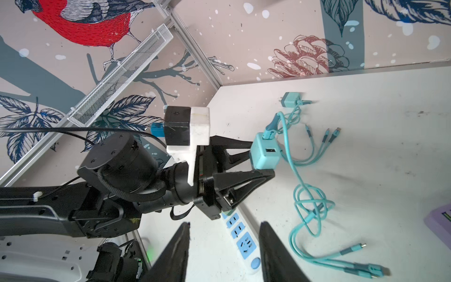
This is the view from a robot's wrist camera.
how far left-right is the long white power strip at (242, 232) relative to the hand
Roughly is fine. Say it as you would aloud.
Four centimetres right.

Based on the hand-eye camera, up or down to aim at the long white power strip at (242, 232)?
Down.

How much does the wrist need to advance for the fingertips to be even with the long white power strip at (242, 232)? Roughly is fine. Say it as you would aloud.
Fifteen centimetres.

